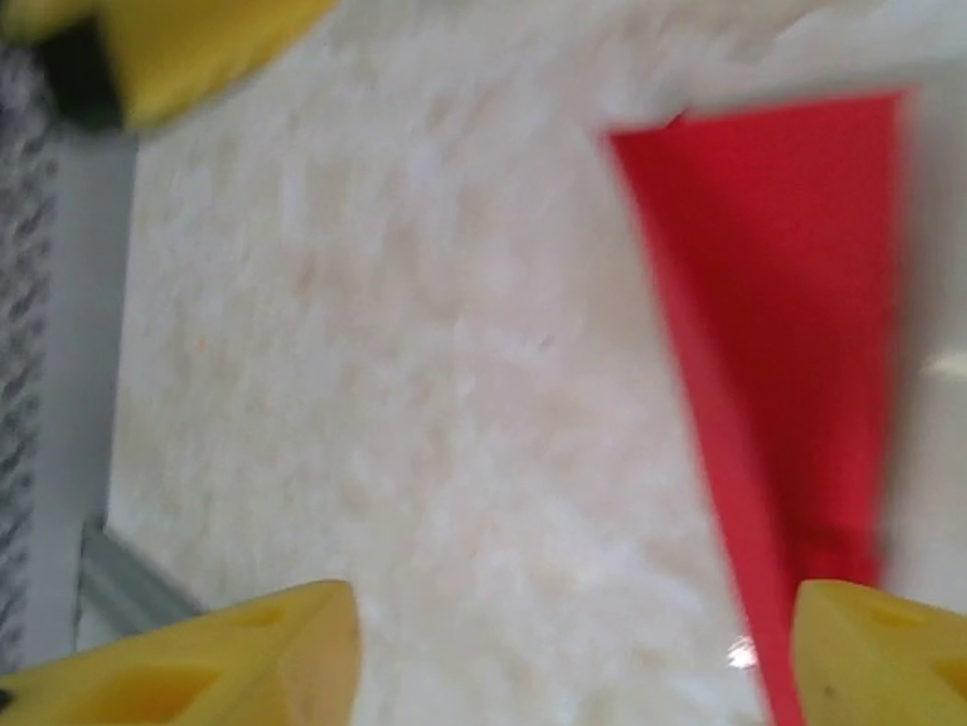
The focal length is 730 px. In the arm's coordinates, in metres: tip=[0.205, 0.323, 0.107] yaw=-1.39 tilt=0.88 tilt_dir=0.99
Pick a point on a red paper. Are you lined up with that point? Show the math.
Red paper: pixel (767, 210)
Spot straight below the gripper: (854, 531)
Error right in the image ~ -0.015 m
Error up in the image ~ 0.077 m
Image right, in the arm's axes = (cos(yaw), sin(yaw)) = (cos(-1.39), sin(-1.39)) = (0.180, -0.984)
Image up, in the arm's axes = (-sin(yaw), cos(yaw)) = (0.984, 0.180)
Move = error right * image right + error up * image up = -0.015 * (0.180, -0.984) + 0.077 * (0.984, 0.180) = (0.073, 0.029) m
Target = tip + move = (0.205, 0.323) + (0.073, 0.029) = (0.278, 0.352) m
Length of the move = sqrt(0.073**2 + 0.029**2) = 0.079 m
Lined up (within 0.02 m)? 0.079 >= 0.02, so no
